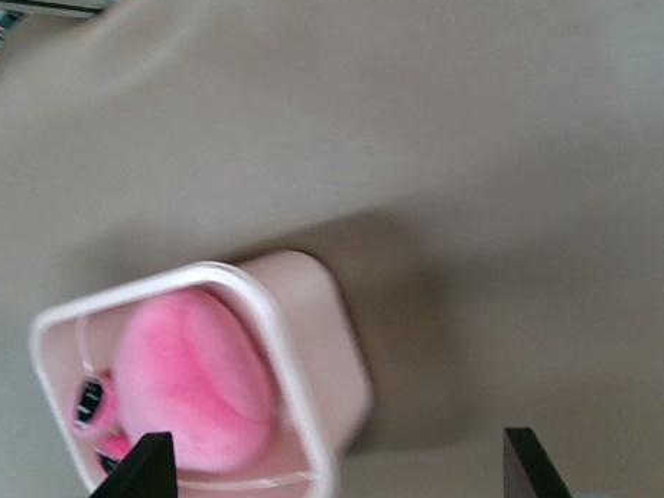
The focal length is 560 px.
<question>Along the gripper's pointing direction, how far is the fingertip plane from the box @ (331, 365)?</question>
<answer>Roughly 321 mm.</answer>
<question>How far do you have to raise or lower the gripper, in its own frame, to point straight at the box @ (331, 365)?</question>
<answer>Down by 92 mm.</answer>
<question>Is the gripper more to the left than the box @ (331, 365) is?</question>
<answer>Nope.</answer>
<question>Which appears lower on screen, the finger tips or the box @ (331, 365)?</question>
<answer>The finger tips.</answer>
